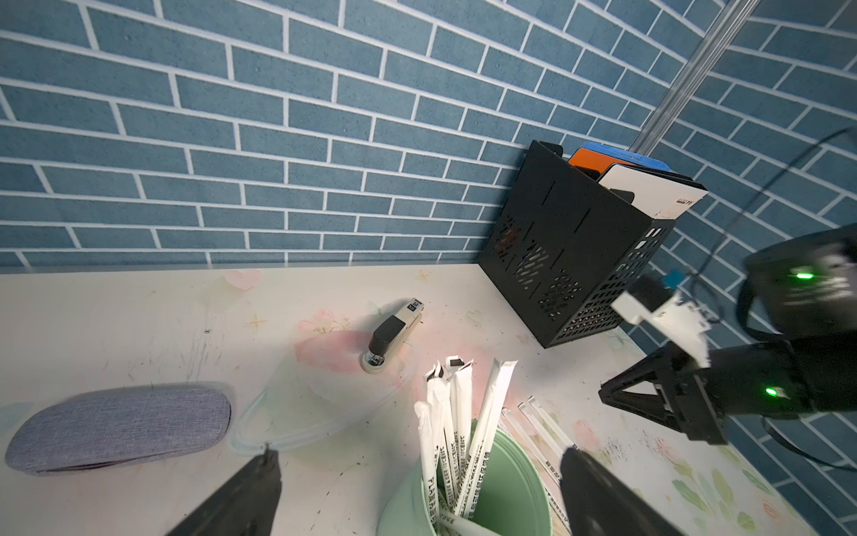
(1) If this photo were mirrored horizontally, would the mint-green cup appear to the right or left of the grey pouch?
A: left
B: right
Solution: A
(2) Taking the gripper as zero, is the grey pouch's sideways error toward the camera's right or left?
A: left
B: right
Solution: A
